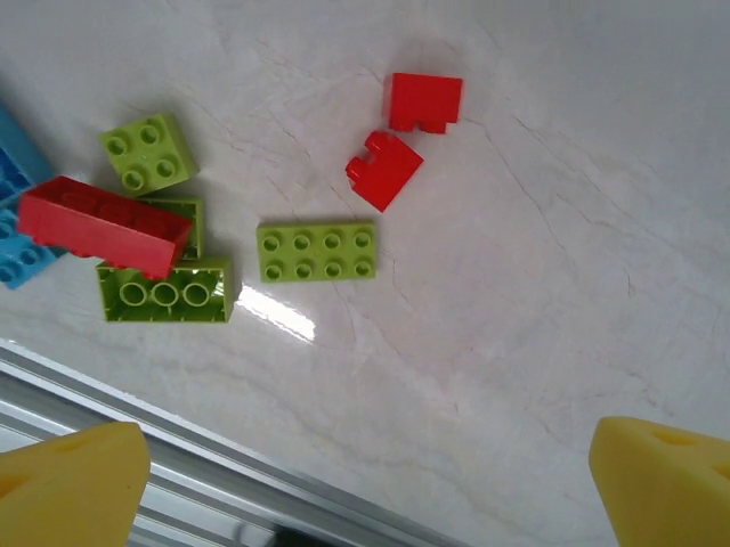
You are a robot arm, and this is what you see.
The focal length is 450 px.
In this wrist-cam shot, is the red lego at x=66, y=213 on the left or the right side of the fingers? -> Left
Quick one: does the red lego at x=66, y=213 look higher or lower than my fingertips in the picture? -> Higher
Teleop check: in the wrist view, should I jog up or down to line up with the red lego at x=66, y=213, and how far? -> 1.3 cm up
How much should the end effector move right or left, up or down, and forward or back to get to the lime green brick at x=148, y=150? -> 10.1 cm left; 3.3 cm up; 14.4 cm forward
